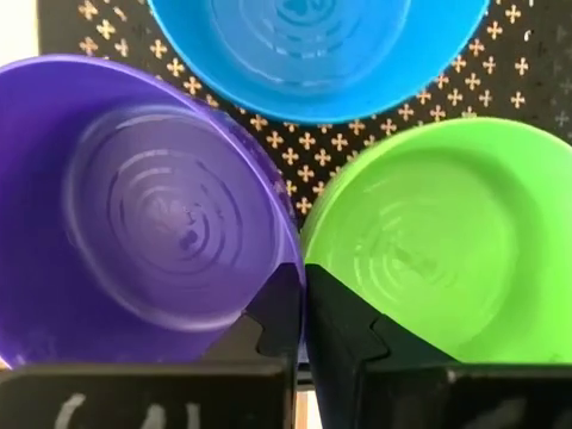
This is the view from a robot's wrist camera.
3D distance between the purple mini bowl @ (124,215) and the point at (79,141): 1 inch.
which farther the point at (395,280) or the purple mini bowl @ (124,215): The point at (395,280).
spatial distance the point at (10,237) to the point at (223,265): 3 inches.
foreground pick, the point at (246,274) vs the point at (558,106): The point at (246,274).
the point at (79,141) depth estimate: 5 inches.
depth reading for the point at (223,265): 5 inches.
